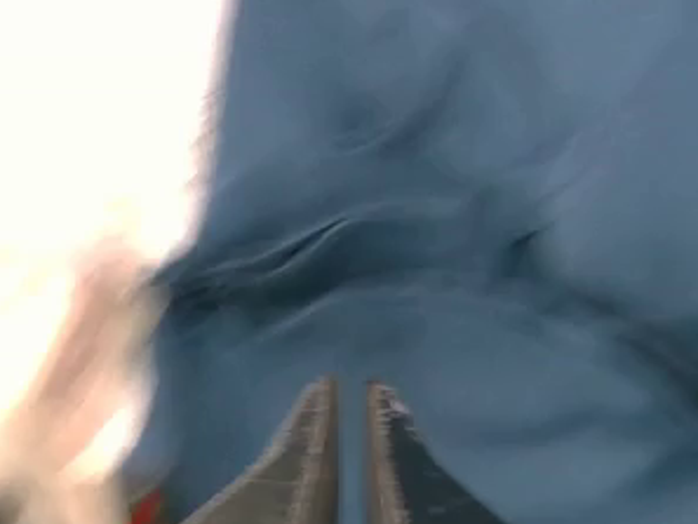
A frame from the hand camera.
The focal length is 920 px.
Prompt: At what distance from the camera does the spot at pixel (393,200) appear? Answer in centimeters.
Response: 32.8 centimeters.

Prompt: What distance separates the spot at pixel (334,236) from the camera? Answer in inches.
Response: 13.0 inches.

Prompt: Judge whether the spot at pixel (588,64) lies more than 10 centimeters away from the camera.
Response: Yes.

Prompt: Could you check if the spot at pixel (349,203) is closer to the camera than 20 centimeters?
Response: No.

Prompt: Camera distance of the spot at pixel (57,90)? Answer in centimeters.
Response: 39.1 centimeters.

